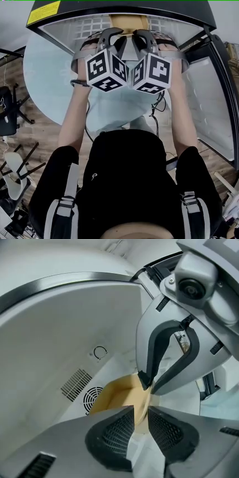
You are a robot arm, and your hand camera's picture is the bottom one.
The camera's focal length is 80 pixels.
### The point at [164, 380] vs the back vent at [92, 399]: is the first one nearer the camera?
yes

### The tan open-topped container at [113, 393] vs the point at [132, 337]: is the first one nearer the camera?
yes

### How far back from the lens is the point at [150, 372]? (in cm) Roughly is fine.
about 11 cm

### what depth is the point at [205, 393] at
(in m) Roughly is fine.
about 0.20 m

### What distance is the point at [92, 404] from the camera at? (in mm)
about 218 mm

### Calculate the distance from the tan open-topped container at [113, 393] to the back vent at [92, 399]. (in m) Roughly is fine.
about 0.07 m

